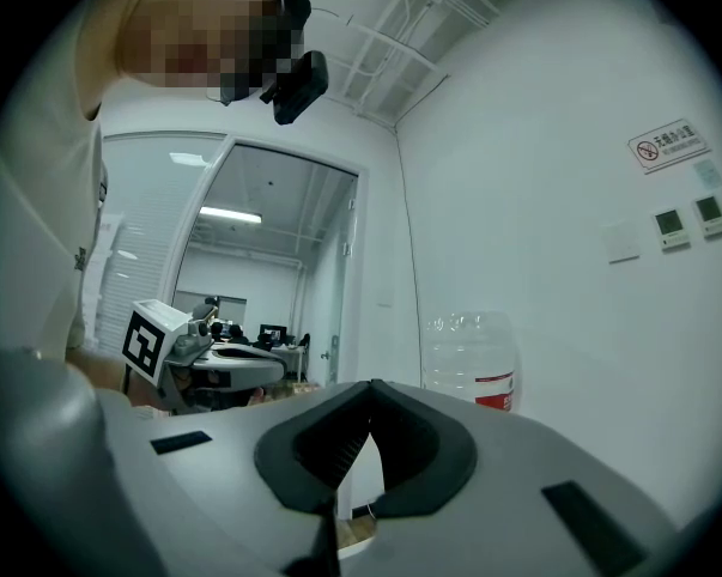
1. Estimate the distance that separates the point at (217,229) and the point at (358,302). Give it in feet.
roughly 15.3 feet
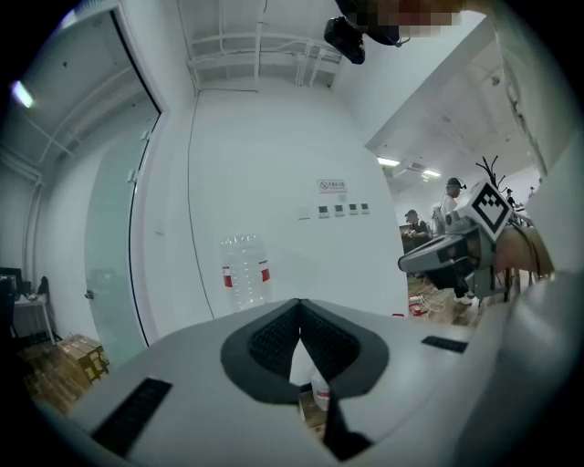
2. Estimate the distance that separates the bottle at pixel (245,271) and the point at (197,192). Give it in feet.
roughly 2.3 feet
